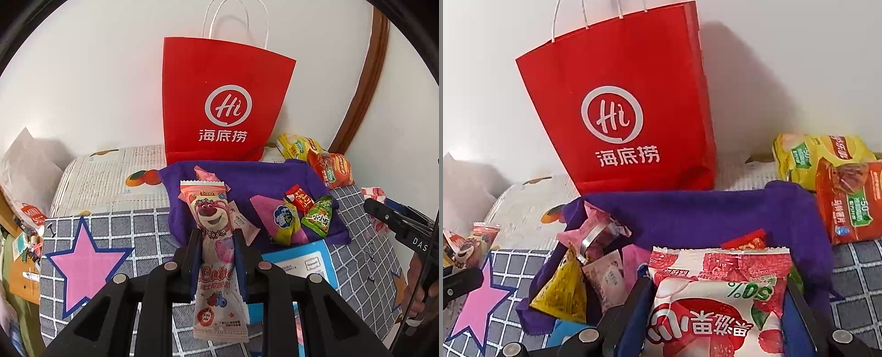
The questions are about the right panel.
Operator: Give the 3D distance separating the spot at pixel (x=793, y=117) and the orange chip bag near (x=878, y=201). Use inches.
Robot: ~8.6 in
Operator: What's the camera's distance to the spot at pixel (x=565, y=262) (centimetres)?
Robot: ~28.3 cm
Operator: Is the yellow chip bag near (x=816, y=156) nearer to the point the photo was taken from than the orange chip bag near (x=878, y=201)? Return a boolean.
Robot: false
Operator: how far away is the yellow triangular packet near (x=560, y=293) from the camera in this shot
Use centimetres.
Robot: ~26.8 cm
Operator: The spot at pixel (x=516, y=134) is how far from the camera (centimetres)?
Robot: ~53.1 cm
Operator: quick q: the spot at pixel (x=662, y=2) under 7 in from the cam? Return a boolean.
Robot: false
